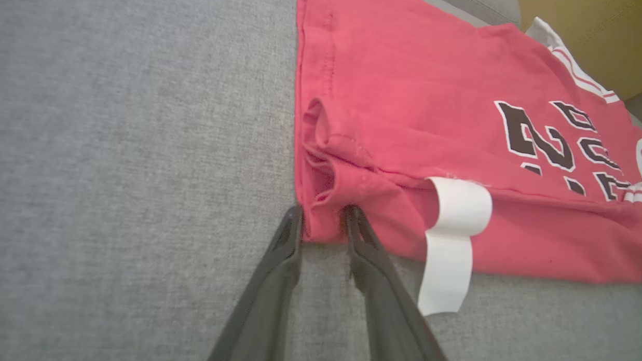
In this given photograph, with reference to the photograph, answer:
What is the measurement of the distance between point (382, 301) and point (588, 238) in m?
0.162

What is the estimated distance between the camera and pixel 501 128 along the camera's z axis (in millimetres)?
168

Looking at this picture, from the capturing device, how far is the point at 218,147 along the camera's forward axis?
101 mm

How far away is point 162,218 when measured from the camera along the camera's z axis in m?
0.085

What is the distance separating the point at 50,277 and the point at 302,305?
0.077 metres

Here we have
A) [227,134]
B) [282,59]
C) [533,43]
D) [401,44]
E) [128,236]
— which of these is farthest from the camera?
[533,43]

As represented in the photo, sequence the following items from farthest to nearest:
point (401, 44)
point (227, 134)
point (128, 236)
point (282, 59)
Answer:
point (401, 44)
point (282, 59)
point (227, 134)
point (128, 236)

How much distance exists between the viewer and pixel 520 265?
123 mm

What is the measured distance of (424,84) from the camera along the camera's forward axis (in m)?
0.157

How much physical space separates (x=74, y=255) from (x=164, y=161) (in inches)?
1.56

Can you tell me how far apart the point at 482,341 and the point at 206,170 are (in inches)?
5.58

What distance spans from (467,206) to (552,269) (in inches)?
3.32

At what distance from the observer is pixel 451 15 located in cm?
22.5

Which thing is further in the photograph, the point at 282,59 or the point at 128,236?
the point at 282,59

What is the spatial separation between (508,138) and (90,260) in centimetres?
22.4

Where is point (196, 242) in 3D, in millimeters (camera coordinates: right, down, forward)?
(-43, 21, 86)

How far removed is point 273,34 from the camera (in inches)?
5.37

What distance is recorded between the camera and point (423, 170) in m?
0.113

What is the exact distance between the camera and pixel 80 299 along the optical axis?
2.77 inches

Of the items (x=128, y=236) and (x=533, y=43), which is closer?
(x=128, y=236)

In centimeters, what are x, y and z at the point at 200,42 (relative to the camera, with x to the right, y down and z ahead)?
(-5.6, -6.4, 11.8)

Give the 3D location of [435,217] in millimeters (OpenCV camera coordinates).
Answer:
(48, 16, 105)

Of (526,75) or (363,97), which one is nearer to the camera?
(363,97)
